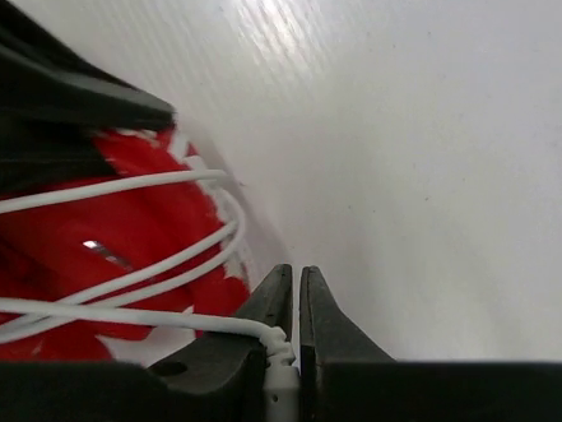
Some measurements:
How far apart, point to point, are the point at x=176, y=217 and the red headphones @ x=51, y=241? 3.5 centimeters.
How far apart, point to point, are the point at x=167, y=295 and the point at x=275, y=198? 10.2 centimeters.
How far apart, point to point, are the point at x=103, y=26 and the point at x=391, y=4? 12.8 centimeters.
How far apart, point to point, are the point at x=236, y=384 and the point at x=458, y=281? 20.5 centimeters.
